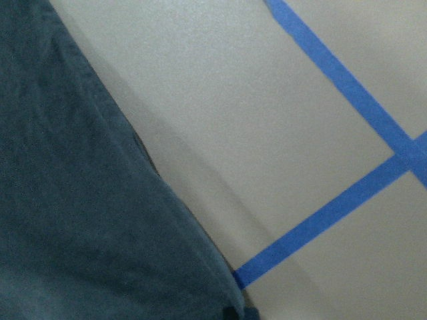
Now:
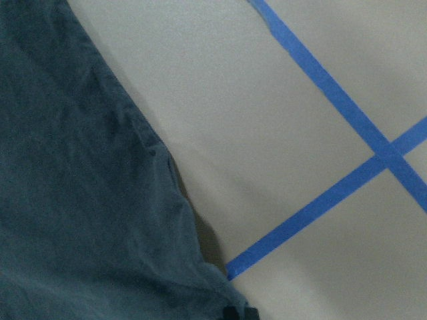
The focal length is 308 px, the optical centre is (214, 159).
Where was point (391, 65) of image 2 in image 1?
[412, 50]
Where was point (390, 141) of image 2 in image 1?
[413, 138]
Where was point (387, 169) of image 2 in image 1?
[409, 172]
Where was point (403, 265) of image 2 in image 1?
out of view
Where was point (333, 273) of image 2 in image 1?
[345, 297]
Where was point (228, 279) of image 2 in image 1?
hidden
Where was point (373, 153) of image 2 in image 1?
[392, 152]
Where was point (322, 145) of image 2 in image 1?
[331, 142]
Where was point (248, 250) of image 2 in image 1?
[243, 267]
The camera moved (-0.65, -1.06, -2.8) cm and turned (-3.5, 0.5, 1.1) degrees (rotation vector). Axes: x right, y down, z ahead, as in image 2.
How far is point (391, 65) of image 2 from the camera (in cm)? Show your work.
In image 1: (412, 50)
Lens distortion: small
With the camera's turn undone = (412, 50) rotated by (3.5, -0.5, -1.1) degrees = (411, 25)
Shift in y = 25 − 65 = -40 px
Pixels from centre = 25 − 159 = -134 px
Depth = (focal length × move down − pixels from centre × move ahead) ÷ shift = (308 × (-1.06) − (-134) × (-2.8)) ÷ (-40) = (-326.48 − 375.2) ÷ (-40) = -701.68 ÷ (-40) = 17.5 cm
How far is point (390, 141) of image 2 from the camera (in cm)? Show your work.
In image 1: (413, 138)
Lens distortion: small
With the camera's turn undone = (413, 138) rotated by (3.5, -0.5, -1.1) degrees = (410, 115)
Shift in y = 115 − 141 = -26 px
Pixels from centre = 115 − 159 = -44 px
Depth = (focal length × move down − pixels from centre × move ahead) ÷ shift = (308 × (-1.06) − (-44) × (-2.8)) ÷ (-26) = (-326.48 − 123.2) ÷ (-26) = -449.68 ÷ (-26) = 17.3 cm
